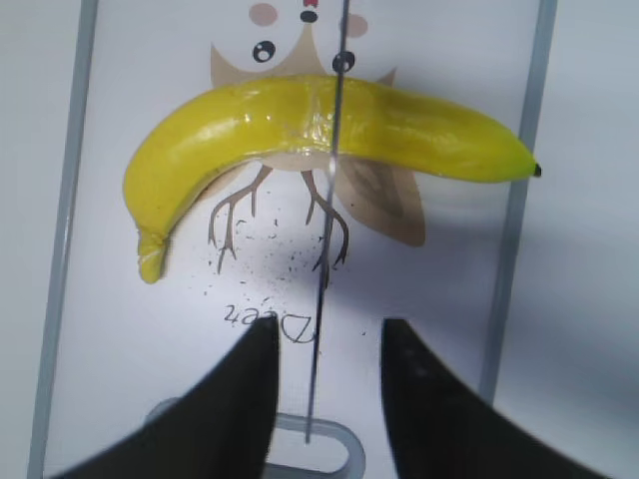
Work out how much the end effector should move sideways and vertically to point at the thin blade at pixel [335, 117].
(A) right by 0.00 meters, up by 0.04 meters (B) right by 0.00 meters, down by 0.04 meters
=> (A)
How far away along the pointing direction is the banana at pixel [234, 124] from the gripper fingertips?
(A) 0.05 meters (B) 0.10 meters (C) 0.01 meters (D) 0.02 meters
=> (B)
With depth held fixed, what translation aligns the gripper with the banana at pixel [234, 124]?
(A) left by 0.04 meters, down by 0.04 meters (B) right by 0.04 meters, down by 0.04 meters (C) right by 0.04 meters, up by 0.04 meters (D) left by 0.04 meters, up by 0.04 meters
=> (D)
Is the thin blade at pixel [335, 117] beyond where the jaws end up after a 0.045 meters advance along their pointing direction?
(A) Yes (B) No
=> (A)
